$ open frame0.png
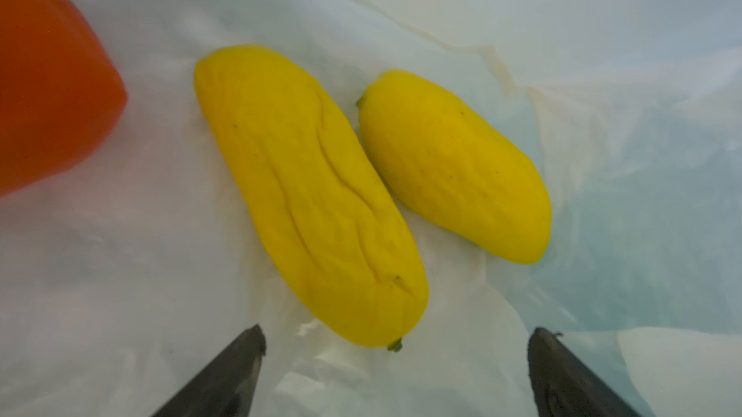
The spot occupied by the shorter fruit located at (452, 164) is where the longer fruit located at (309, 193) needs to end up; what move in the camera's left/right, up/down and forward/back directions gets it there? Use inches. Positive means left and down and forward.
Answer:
-2.2, -0.4, 0.9
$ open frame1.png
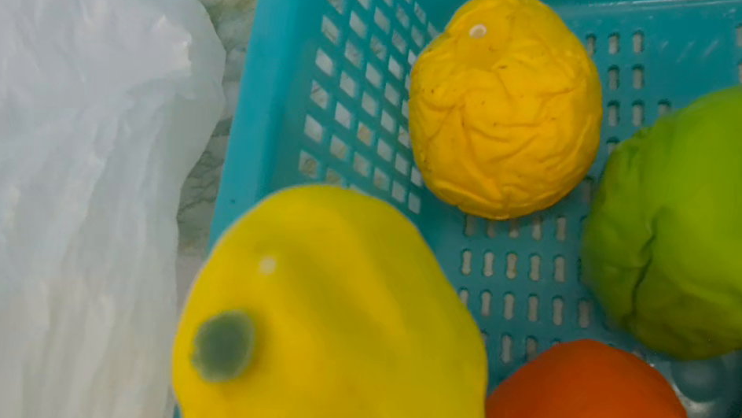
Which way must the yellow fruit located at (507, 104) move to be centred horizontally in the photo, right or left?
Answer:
left
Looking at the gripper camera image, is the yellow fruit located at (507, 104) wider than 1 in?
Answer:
Yes
